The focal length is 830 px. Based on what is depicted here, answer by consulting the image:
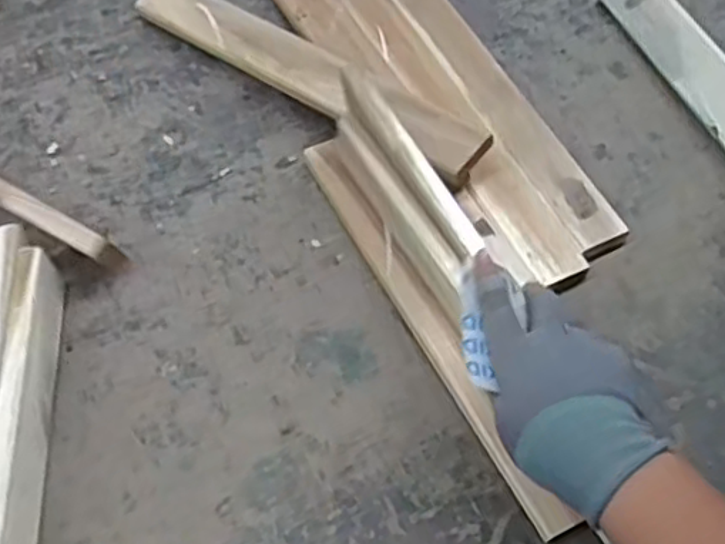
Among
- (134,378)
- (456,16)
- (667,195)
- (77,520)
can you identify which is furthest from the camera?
(456,16)

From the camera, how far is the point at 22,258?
594mm

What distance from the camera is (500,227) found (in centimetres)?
66.1

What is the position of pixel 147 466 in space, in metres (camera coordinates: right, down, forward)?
(-0.146, 0.133, 0.567)

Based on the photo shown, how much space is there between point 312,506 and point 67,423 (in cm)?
18.0

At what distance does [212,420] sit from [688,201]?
43.8 cm

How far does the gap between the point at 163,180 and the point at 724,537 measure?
1.664 ft

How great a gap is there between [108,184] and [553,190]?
1.220 ft

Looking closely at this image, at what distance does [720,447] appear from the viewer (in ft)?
1.870

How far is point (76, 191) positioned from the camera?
0.695 meters

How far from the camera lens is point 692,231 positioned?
0.687 meters

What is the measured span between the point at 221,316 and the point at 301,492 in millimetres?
152

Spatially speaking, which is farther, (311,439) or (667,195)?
(667,195)

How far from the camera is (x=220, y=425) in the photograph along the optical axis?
0.586 meters

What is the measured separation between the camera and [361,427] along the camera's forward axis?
1.920ft

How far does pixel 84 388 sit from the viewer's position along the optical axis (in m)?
0.595

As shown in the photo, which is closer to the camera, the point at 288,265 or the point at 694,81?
the point at 288,265

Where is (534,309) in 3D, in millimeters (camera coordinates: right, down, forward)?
(112, 25, 534)

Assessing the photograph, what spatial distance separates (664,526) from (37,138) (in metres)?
0.587

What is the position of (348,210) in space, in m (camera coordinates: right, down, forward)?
(-0.011, -0.051, 0.678)

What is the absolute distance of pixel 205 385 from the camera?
0.602 metres

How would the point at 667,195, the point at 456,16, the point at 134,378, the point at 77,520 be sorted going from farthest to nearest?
the point at 456,16 → the point at 667,195 → the point at 134,378 → the point at 77,520
